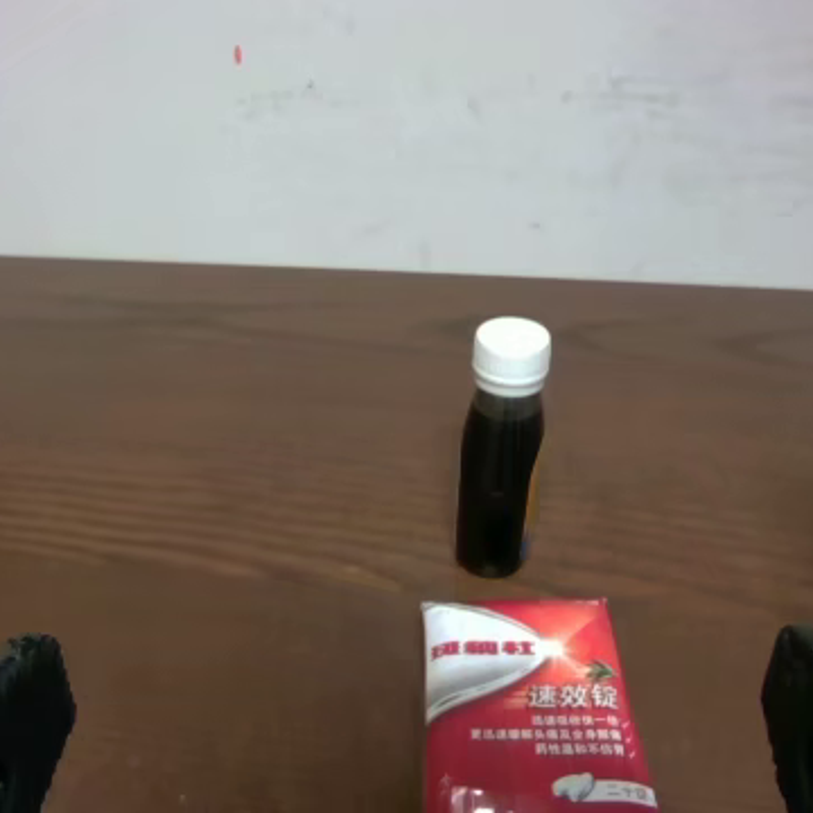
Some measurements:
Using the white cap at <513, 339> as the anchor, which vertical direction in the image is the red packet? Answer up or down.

down

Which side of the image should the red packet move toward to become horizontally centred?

left

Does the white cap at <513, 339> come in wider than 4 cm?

No

